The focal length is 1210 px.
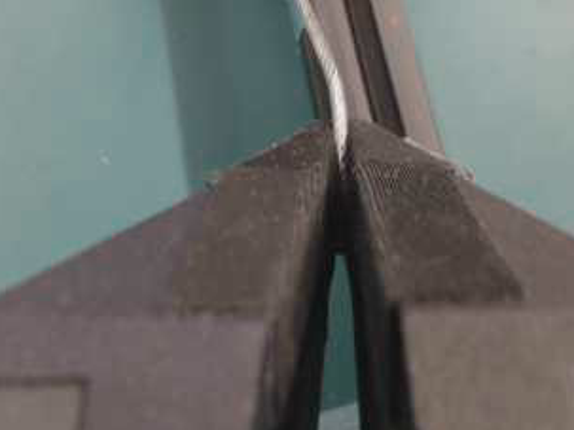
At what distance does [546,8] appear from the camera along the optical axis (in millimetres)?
308

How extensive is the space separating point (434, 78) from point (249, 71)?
0.04 metres

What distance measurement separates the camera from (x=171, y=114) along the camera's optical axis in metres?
0.28

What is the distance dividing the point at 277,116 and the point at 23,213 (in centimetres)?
13.5

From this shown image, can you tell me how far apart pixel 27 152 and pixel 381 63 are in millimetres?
81

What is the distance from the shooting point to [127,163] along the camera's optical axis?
26.8 cm

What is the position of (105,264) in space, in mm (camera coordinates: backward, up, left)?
(-78, -3, 12)

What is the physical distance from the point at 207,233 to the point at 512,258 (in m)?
0.02

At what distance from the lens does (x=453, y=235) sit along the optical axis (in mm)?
84

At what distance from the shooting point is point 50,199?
15.9cm

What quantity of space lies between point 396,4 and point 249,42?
0.158 feet

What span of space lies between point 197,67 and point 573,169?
145 mm

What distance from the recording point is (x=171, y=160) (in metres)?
0.27

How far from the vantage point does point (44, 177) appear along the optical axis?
0.511 feet

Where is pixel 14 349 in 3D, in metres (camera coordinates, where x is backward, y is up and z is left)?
(-0.064, -0.007, 0.014)

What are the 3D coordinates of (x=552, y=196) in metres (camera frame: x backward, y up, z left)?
(-0.277, 0.004, -0.061)

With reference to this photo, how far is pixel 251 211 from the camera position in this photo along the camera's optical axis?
0.306ft

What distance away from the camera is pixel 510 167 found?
0.917ft
